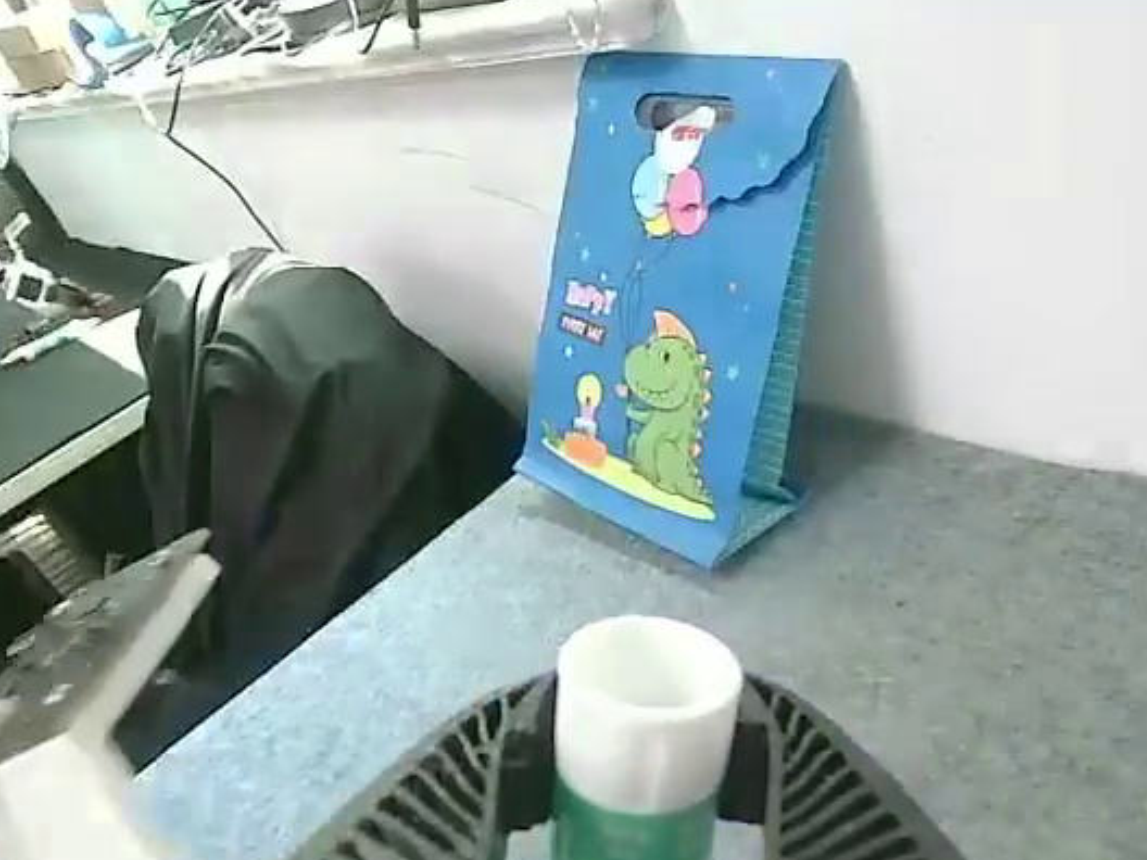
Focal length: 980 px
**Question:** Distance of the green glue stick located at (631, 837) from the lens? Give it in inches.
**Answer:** about 4.5 inches

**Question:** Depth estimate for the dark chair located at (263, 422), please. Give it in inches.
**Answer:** about 29.9 inches

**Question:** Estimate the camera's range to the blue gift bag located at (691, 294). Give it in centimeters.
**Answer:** about 54.5 centimeters

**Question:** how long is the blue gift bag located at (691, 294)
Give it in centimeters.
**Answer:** about 26.8 centimeters

